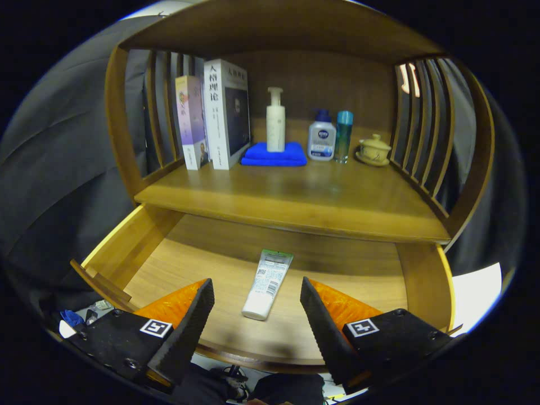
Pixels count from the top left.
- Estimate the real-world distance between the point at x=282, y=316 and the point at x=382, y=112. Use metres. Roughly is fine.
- Best guess: 0.56 metres.
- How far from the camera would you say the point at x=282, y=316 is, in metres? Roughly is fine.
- Depth: 0.21 metres.
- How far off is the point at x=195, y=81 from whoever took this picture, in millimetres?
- It's 262 millimetres away.
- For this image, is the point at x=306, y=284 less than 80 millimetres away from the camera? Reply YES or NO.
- NO
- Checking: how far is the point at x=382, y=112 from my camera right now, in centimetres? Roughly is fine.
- I'd estimate 36 centimetres.
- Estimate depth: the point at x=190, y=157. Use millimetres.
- 342 millimetres from the camera.
